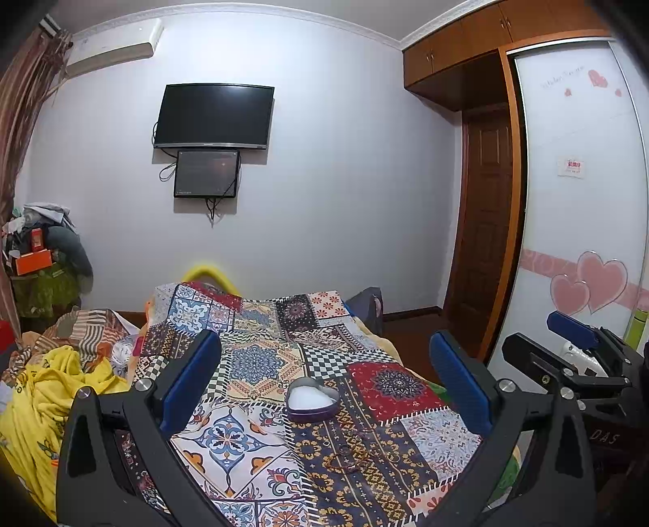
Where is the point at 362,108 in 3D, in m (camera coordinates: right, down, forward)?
(0.272, -1.136, 1.598)

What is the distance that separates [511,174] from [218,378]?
2.163 meters

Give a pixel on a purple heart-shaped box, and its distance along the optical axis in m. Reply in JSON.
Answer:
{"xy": [311, 400], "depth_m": 0.409}

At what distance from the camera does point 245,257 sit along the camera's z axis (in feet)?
5.120

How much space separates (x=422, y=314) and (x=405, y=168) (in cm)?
135.6

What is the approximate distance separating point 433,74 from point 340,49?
73.6 centimetres

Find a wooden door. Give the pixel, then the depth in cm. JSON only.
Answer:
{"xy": [483, 227], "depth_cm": 178.9}

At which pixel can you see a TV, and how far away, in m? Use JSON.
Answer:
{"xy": [214, 116], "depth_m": 1.217}

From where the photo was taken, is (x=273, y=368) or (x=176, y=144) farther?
(x=176, y=144)

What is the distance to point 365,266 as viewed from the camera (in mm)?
1898

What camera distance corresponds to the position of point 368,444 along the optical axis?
1.032ft

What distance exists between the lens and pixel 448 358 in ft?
0.292

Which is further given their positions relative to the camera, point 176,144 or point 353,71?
point 353,71

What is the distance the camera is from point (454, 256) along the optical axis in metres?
2.110

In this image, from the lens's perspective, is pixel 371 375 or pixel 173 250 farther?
pixel 173 250

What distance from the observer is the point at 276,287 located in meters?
1.679

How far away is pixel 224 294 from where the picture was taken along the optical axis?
3.085 ft

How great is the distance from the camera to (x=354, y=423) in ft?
1.188

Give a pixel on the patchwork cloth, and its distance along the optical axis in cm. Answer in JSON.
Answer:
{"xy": [252, 365], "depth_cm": 49.7}

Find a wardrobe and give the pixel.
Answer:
(576, 203)

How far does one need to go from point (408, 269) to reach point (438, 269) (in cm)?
39.1

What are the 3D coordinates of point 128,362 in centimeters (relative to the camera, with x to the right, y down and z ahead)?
(-57.2, 29.3, 51.0)
